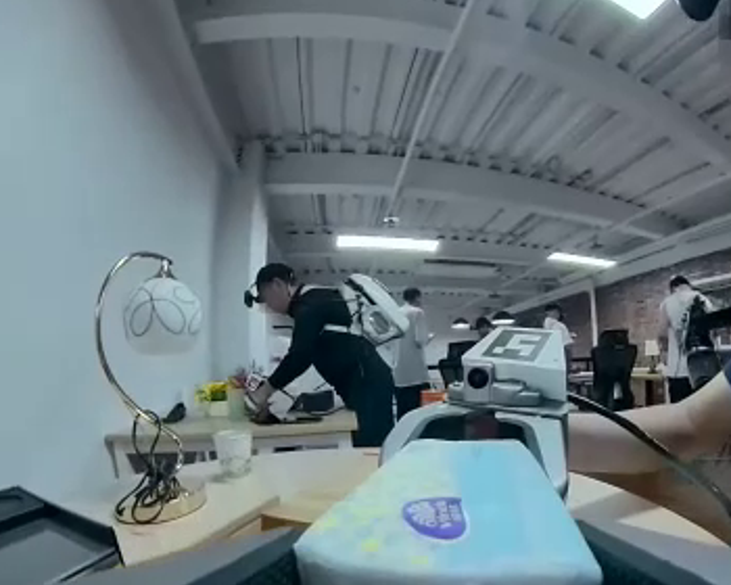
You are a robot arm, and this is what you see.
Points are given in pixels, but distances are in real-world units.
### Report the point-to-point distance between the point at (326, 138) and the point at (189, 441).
About 2.72 m, straight-line.

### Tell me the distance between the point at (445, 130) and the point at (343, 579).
3.20 m

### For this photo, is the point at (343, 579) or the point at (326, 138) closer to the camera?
The point at (343, 579) is closer to the camera.

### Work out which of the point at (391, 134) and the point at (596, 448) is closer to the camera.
The point at (596, 448), by the look of it.

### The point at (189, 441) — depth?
Approximately 1.03 m.

